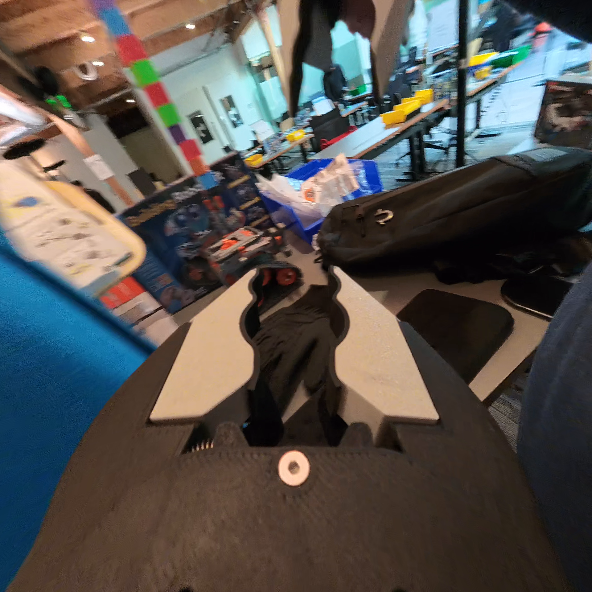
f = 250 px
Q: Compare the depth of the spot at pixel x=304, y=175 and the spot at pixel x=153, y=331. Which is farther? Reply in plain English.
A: The spot at pixel x=304, y=175 is deeper.
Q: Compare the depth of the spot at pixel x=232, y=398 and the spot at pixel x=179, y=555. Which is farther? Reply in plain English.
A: The spot at pixel x=232, y=398 is deeper.
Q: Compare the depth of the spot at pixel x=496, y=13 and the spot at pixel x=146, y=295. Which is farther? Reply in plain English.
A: The spot at pixel x=496, y=13 is deeper.
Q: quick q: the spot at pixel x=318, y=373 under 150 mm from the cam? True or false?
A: false
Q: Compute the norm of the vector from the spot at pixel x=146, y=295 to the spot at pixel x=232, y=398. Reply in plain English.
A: About 787 mm apart.
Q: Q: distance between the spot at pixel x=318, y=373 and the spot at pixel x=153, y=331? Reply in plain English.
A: Best guess: 423 mm.
